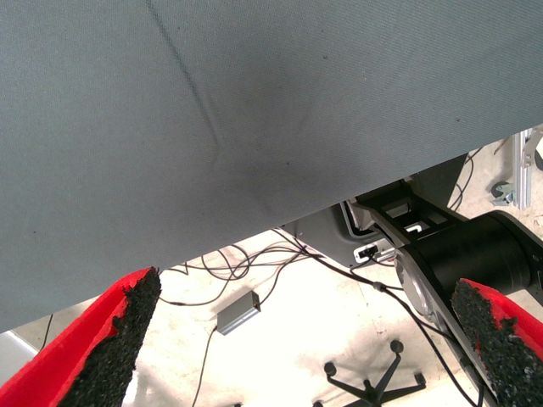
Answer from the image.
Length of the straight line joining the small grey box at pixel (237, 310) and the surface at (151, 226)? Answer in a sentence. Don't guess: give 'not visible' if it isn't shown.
The actual distance between the small grey box at pixel (237, 310) and the surface at (151, 226) is close to 1.316 metres.
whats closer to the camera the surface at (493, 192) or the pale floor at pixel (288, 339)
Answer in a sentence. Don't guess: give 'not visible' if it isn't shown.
Out of the surface at (493, 192) and the pale floor at pixel (288, 339), closest to the camera is the surface at (493, 192).
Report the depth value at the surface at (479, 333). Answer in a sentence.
The estimated depth of the surface at (479, 333) from the camera is 0.086 metres.
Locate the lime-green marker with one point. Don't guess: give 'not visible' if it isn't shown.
not visible
